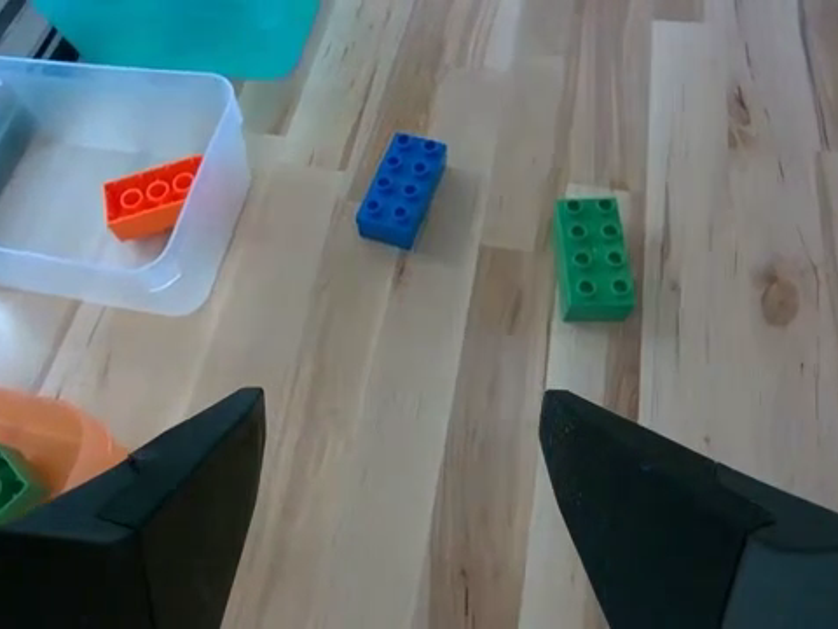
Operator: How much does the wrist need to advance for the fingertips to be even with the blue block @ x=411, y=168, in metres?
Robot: 0.230 m.
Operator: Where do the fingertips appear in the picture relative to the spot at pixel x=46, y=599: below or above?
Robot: Above.
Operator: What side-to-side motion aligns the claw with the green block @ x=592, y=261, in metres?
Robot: Right by 0.104 m.
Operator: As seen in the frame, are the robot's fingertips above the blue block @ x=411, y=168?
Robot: No.
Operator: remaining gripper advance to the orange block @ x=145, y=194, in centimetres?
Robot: 24.3 cm.
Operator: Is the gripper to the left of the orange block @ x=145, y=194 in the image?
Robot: No.
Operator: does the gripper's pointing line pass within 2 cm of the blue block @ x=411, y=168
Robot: No.
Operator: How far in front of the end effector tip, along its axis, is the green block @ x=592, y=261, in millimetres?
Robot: 178 mm.
